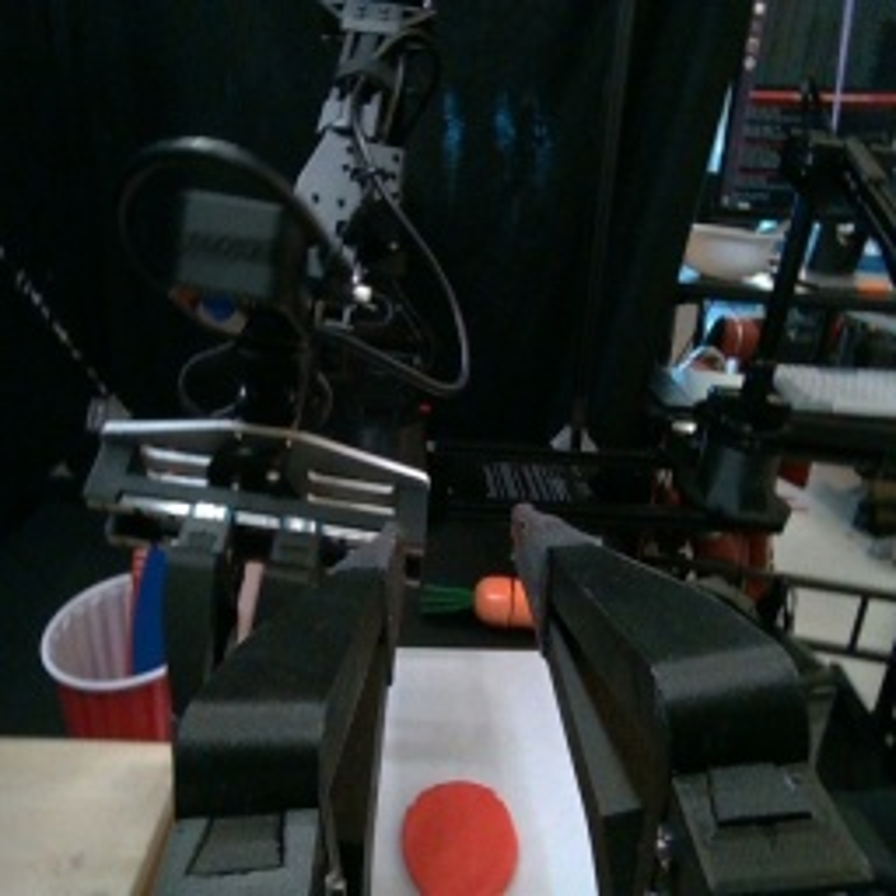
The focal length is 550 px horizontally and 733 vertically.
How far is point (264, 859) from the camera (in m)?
0.067
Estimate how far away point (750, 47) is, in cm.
71.4
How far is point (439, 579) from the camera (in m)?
0.550
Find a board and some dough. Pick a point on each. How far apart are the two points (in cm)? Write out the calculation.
Board: at (467, 719), depth ≈ 40.8 cm
Dough: at (456, 845), depth ≈ 32.3 cm
Gap in the image plane ≈ 2.7 cm
Depth gap = 40.8 − 32.3 = 8.5 cm
Distance = √(gap in the image plane² + depth gap²) = √(2.7² + 8.5²) = 8.9 cm
